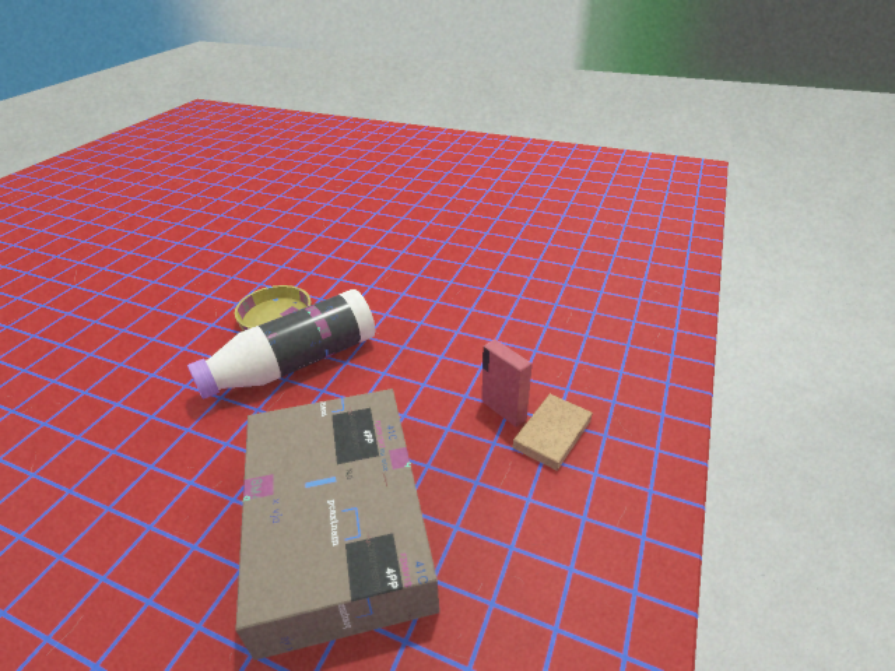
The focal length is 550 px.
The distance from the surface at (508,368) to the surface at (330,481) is 146 mm.
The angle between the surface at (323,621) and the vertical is 0°.
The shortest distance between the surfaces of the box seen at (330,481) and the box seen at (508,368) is 71 mm.
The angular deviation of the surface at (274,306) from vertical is 89°.
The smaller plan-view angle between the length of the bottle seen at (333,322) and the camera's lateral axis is 35°.
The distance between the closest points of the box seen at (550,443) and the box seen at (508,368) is 5 mm.
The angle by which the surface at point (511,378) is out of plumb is 0°.
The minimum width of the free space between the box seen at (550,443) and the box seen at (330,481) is 80 mm.
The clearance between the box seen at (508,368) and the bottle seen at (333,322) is 117 mm.
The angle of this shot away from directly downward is 51°.
